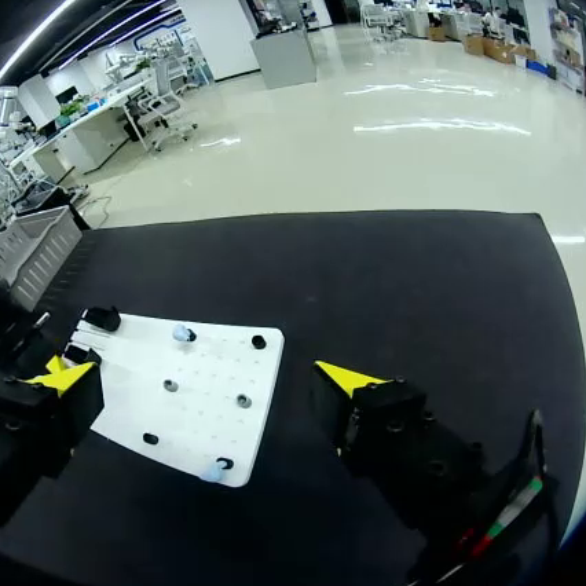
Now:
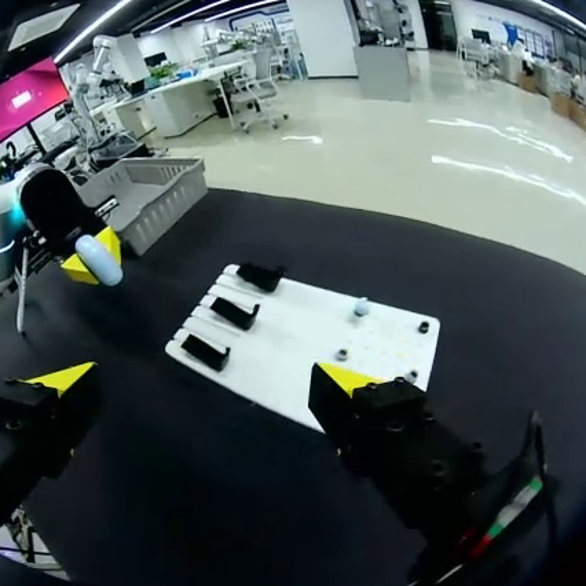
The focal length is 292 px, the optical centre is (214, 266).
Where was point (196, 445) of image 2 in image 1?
[72, 478]
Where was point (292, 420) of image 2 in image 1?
[141, 454]
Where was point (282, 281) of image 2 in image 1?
[123, 317]
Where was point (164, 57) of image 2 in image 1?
[74, 91]
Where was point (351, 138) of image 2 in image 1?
[260, 132]
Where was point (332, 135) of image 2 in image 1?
[245, 133]
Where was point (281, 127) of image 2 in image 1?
[192, 137]
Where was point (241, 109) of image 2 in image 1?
[151, 128]
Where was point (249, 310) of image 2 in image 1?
[100, 351]
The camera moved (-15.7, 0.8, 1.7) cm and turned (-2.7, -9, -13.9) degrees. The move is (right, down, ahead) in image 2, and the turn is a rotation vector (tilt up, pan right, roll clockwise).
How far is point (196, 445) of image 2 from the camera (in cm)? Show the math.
In image 1: (72, 478)
Lens distortion: too large to triangulate
Estimated depth ≈ 25.8 cm
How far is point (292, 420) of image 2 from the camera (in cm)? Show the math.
In image 1: (141, 454)
Lens distortion: too large to triangulate
Estimated depth ≈ 24.8 cm
